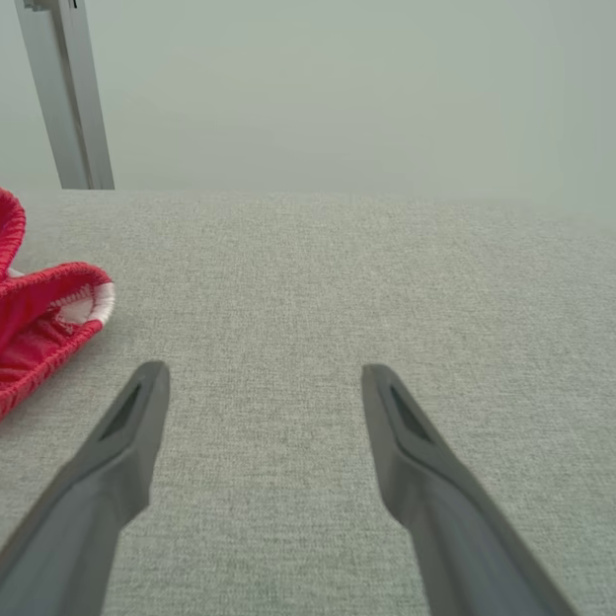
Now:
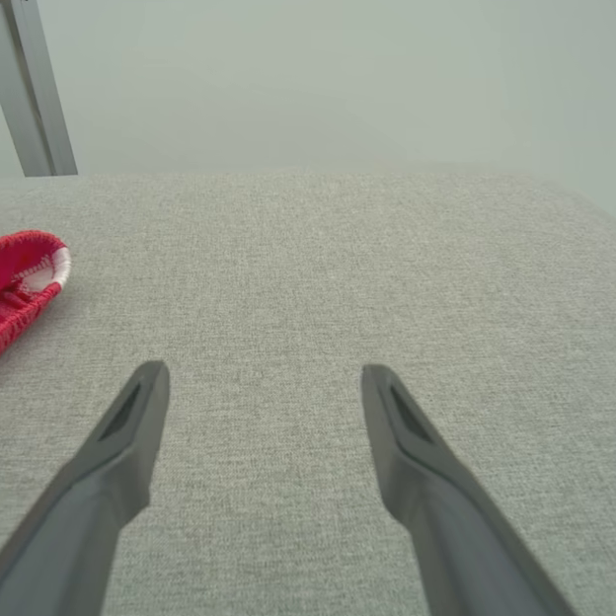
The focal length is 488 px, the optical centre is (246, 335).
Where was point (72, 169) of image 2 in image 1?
[110, 184]
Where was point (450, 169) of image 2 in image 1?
[506, 208]
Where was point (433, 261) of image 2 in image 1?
[495, 312]
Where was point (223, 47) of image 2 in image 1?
[269, 67]
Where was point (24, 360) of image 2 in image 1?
[55, 400]
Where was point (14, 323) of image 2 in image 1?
[50, 363]
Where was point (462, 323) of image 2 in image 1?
[530, 388]
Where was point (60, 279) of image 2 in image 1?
[102, 317]
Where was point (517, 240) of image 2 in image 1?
[584, 293]
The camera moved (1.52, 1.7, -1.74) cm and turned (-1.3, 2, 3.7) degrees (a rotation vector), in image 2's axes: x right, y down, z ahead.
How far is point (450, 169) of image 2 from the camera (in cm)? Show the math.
Match in image 1: (506, 208)
Lens distortion: small
With the camera's turn undone = (506, 208) rotated by (1.3, -2, -3.7) degrees = (477, 183)
Shift in x = 477 - 450 = 27 px
Pixels from centre = 477 - 246 = 231 px
Depth = (focal length × move right - pixels from centre × move ahead) / shift = (488 × 1.52 - 231 × (-1.74)) / 27 = (741.76 - (-401.94)) / 27 = 1143.7 / 27 = 42.4 cm
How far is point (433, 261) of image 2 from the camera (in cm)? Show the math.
Match in image 1: (495, 312)
Lens distortion: small
With the camera's turn undone = (495, 312) rotated by (1.3, -2, -3.7) degrees = (472, 286)
Shift in x = 472 - 433 = 39 px
Pixels from centre = 472 - 246 = 226 px
Depth = (focal length × move right - pixels from centre × move ahead) / shift = (488 × 1.52 - 226 × (-1.74)) / 39 = (741.76 - (-393.24)) / 39 = 1135 / 39 = 29.1 cm
